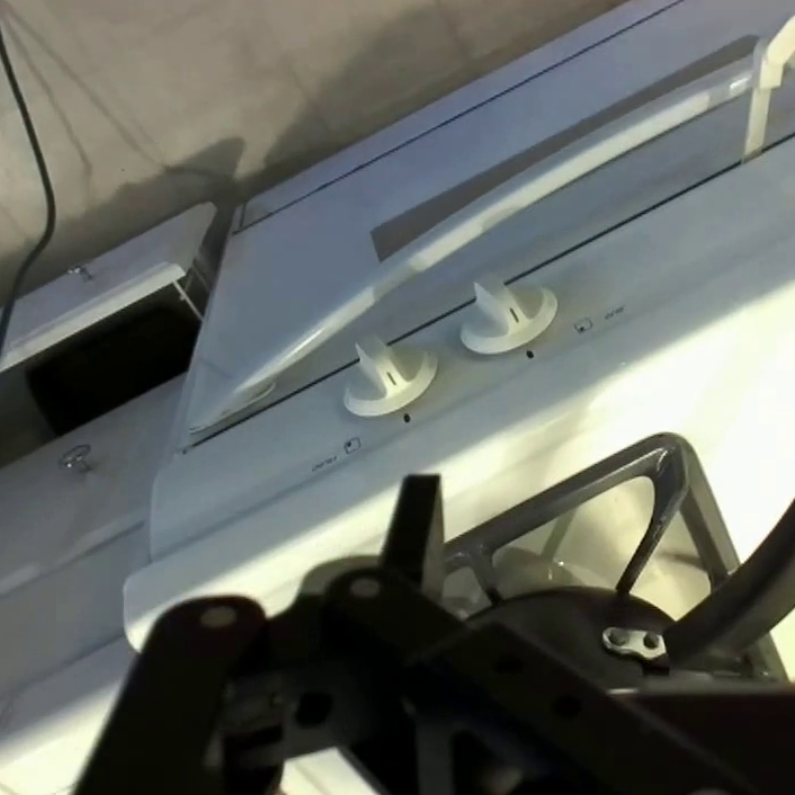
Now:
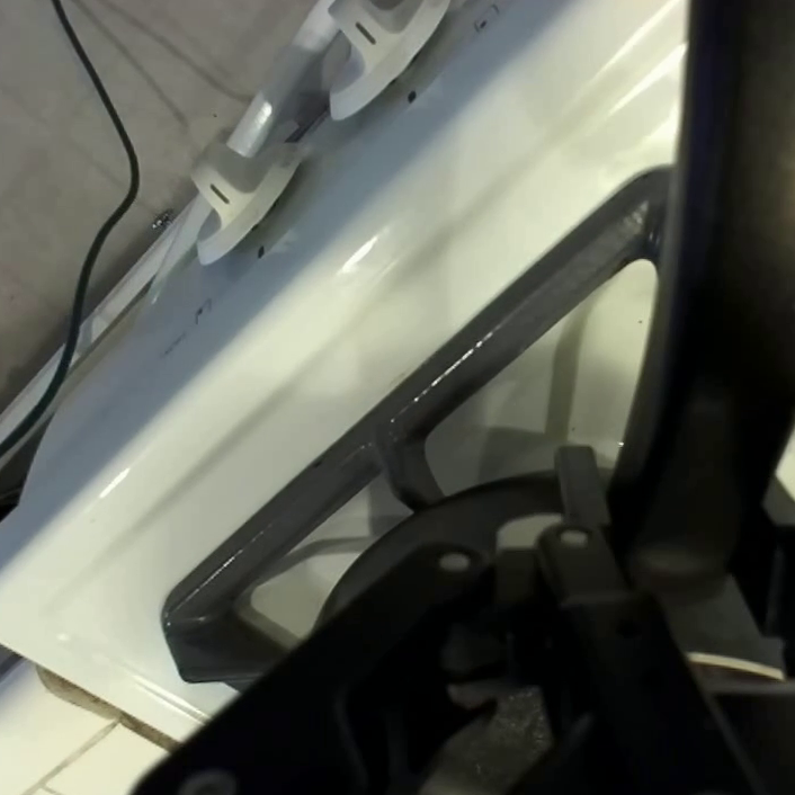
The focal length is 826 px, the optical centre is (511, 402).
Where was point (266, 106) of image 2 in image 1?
[374, 296]
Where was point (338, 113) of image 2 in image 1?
[474, 347]
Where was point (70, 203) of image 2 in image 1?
out of view
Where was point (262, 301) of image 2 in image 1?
[427, 458]
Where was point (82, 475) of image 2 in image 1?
[254, 543]
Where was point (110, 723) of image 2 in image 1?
hidden
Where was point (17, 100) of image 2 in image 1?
out of view
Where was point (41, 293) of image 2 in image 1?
out of view
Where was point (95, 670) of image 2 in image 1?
hidden
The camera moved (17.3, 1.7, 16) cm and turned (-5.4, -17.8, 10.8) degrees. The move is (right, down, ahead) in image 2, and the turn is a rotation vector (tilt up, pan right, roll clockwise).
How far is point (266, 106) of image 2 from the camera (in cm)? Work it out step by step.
In image 1: (374, 296)
Lens distortion: small
Corrected for the turn = (374, 296) rotated by (5.4, 17.8, -10.8) degrees = (606, 220)
Shift in x = 606 − 266 = 340 px
Pixels from centre = 606 − 511 = 95 px
Depth = (focal length × move right − pixels from centre × move ahead) ÷ shift = (826 × 17.3 − 95 × 16) ÷ 340 = (14289.8 − 1520) ÷ 340 = 12769.8 ÷ 340 = 37.6 cm
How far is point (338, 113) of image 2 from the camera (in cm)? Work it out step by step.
In image 1: (474, 347)
Lens distortion: small
Corrected for the turn = (474, 347) rotated by (5.4, 17.8, -10.8) degrees = (718, 248)
Shift in x = 718 − 338 = 380 px
Pixels from centre = 718 − 511 = 207 px
Depth = (focal length × move right − pixels from centre × move ahead) ÷ shift = (826 × 17.3 − 207 × 16) ÷ 380 = (14289.8 − 3312) ÷ 380 = 10977.8 ÷ 380 = 28.9 cm
